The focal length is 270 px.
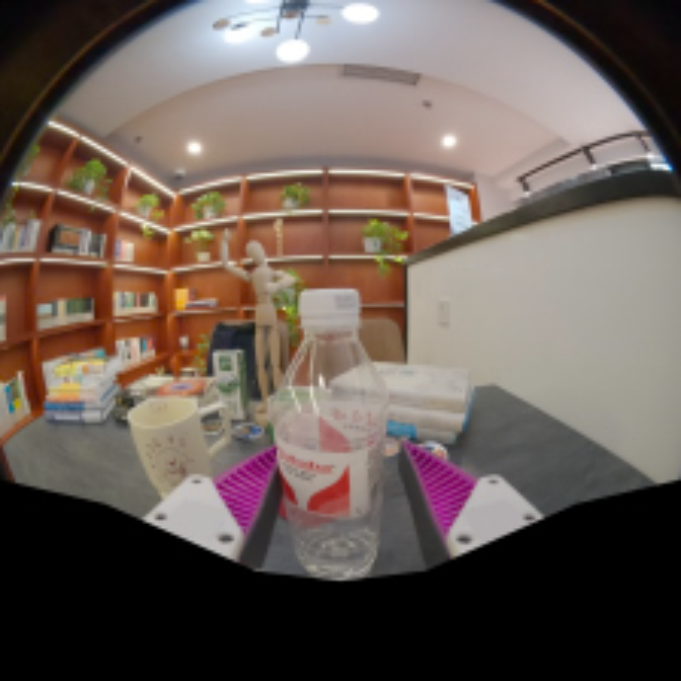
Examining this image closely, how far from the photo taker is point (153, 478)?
20.1 cm

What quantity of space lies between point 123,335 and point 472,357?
2.476 metres

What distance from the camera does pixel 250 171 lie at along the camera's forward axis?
6.832 ft

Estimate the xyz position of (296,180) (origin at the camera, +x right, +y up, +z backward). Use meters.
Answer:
(-0.442, 1.558, -2.256)

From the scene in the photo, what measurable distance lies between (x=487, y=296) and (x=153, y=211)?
2.608 m

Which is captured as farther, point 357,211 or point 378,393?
point 357,211

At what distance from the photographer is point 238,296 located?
2234 millimetres

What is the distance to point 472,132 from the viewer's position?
4.852 ft

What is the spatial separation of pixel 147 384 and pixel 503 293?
893 mm

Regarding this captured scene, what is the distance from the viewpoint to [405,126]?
1.583 metres

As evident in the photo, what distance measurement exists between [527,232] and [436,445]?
0.479m

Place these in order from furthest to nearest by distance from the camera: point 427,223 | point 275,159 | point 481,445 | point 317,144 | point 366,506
point 427,223 → point 275,159 → point 317,144 → point 481,445 → point 366,506

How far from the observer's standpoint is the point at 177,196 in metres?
2.039

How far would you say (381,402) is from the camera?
0.378 feet

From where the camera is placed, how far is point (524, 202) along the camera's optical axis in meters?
2.005

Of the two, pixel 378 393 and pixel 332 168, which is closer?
pixel 378 393

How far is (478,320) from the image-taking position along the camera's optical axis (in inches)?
27.55

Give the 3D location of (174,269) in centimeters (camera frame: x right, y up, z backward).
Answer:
(-163.9, 69.4, -217.8)

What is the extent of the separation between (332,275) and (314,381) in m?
2.349

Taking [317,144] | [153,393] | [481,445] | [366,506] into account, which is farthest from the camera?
[317,144]

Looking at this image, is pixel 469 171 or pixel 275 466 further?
pixel 469 171

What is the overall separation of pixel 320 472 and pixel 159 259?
294.7 centimetres

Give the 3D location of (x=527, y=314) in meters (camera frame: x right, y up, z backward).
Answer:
(0.409, 0.055, -0.478)
